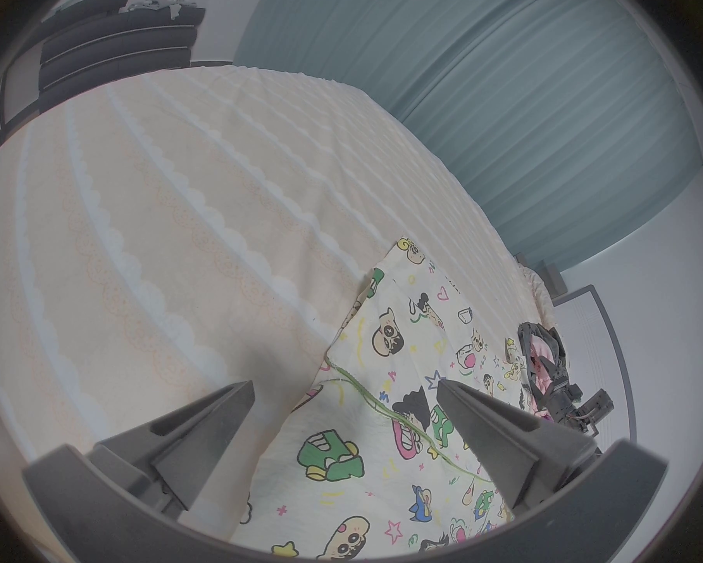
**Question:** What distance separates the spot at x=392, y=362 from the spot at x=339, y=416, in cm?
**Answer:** 7.4 cm

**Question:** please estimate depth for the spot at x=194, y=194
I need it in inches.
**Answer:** 5.5 in

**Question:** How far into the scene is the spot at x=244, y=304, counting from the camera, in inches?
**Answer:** 5.2 in

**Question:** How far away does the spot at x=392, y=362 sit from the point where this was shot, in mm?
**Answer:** 179 mm

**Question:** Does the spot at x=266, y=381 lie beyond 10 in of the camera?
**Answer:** Nope

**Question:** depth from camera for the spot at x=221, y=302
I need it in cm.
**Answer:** 12.3 cm

